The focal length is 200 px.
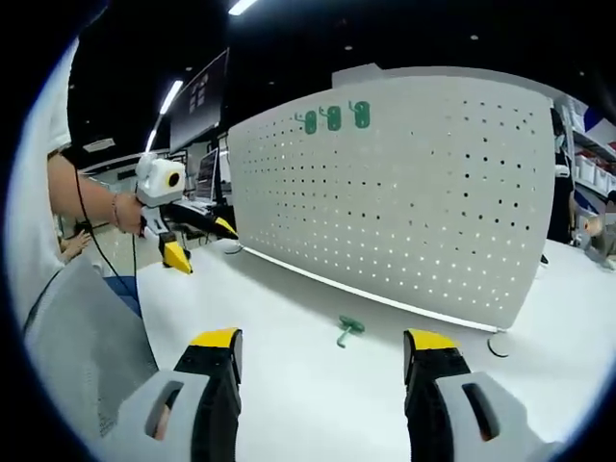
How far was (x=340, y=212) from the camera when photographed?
0.348 metres

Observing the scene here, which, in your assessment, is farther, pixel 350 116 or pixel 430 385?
pixel 350 116

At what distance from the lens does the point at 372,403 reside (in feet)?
0.533

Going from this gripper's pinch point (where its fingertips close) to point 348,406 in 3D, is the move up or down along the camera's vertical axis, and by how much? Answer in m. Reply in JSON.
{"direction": "down", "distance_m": 0.131}

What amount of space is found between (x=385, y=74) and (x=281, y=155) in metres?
2.958

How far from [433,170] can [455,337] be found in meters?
0.251

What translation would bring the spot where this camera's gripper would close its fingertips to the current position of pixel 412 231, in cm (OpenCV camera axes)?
(12.5, -6.3, 15.0)

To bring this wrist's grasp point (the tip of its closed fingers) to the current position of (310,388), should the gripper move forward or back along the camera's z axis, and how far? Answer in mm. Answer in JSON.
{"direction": "forward", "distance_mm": 62}

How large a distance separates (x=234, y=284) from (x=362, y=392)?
1.112ft

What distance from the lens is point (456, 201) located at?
225mm

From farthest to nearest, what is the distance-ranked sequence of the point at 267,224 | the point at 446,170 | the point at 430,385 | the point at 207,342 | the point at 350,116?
1. the point at 267,224
2. the point at 350,116
3. the point at 446,170
4. the point at 207,342
5. the point at 430,385

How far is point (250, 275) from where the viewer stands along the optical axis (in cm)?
45.1

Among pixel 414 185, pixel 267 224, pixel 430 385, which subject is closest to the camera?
pixel 430 385

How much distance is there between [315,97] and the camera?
30.5cm

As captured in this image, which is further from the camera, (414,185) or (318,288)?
(318,288)

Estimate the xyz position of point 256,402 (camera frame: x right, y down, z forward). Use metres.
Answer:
(-0.071, 0.188, 0.164)

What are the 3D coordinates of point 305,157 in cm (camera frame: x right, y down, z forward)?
(-2.6, -14.7, 35.9)

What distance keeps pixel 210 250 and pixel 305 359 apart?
1.663 feet

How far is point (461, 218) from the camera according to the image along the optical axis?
0.226m

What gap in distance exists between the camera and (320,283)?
416 mm

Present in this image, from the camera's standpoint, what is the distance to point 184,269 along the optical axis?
0.205m

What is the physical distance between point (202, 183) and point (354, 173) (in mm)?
906

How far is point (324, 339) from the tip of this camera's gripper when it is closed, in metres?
0.170

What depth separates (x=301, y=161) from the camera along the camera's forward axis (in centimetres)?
36.8

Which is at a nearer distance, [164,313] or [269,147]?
[164,313]

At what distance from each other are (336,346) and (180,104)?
1242mm

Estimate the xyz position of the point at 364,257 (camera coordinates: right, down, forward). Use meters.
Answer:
(0.077, 0.036, 0.344)
